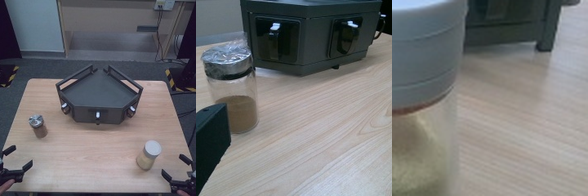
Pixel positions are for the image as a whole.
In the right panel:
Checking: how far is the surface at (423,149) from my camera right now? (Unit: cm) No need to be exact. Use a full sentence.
The surface at (423,149) has a depth from the camera of 19 cm.
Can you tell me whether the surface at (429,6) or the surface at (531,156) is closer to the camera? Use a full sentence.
Of the two, the surface at (429,6) and the surface at (531,156), the one nearest the camera is the surface at (429,6).
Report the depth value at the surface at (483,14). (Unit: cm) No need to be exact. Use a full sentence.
The camera sees the surface at (483,14) at a depth of 43 cm.
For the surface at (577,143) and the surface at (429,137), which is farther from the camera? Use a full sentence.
Of the surface at (577,143) and the surface at (429,137), the one sitting further away is the surface at (577,143).
